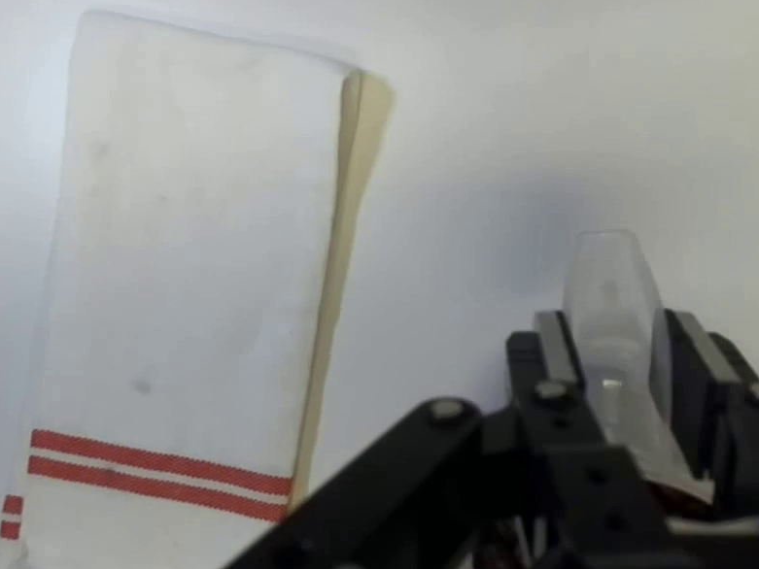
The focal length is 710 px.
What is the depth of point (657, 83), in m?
0.364
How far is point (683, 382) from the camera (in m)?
0.144
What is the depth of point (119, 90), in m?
0.364
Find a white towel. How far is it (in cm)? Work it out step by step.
Location: (150, 491)
Edge pixels: (43, 322), (310, 362)
Size in the image = √((310 − 43)² + (362 − 322)²) = 270 px
Physical size ≈ 14.3 cm
Distance from the camera = focal length × physical size / size in the image = 710 × 14.3 / 270 = 37.6 cm
